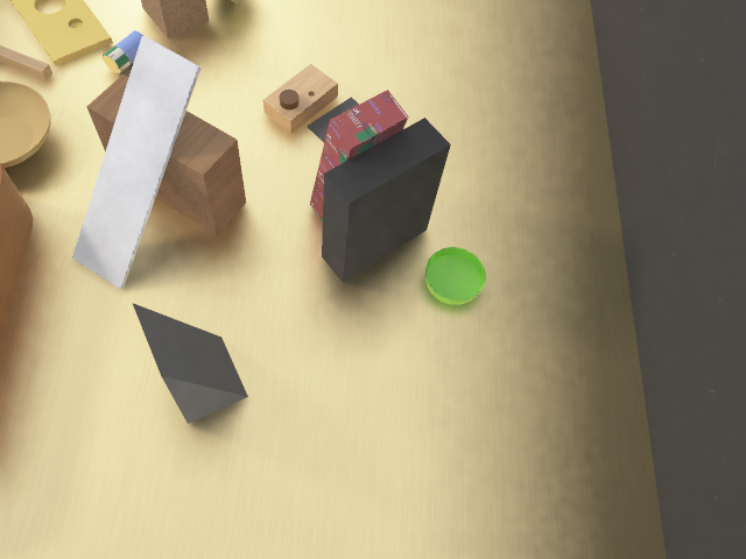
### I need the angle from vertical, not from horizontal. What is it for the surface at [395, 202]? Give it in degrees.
0°

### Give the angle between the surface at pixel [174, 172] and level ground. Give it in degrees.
90°

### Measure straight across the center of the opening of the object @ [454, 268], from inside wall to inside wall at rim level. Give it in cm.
6 cm

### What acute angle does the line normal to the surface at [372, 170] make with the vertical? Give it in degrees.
0°

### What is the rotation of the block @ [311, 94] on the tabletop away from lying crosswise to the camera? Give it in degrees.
49°

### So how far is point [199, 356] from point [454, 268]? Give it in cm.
28 cm

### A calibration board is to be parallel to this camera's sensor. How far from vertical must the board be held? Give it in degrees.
62°

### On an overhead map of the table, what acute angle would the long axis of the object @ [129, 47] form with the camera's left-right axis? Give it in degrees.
55°

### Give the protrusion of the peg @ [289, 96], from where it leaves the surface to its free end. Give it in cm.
1 cm

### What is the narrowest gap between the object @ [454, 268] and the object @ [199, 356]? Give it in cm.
21 cm

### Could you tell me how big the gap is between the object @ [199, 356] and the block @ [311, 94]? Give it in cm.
26 cm

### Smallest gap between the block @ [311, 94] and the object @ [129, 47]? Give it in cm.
16 cm

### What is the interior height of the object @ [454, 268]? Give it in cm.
1 cm

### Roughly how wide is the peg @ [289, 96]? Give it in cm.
2 cm

